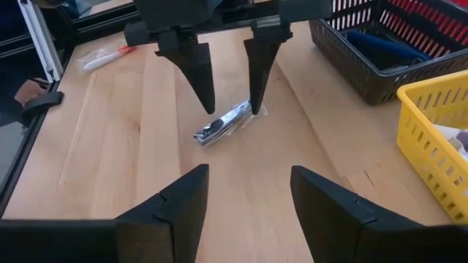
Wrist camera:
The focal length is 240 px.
For a grab at the centre of this view, which way would the grab be too far relative to the black bin near x=421, y=24, left or right?
(A) left (B) right
(A) left
If this photo were cut into a left photo and a right photo, which one, right or left, would the black bin near x=421, y=24 mostly be missing from?
(A) left (B) right
(A) left
Swinging the camera left or right would put the yellow bin near x=434, y=97 closer to the centre of view. Which is it?
(A) left (B) right
(B) right
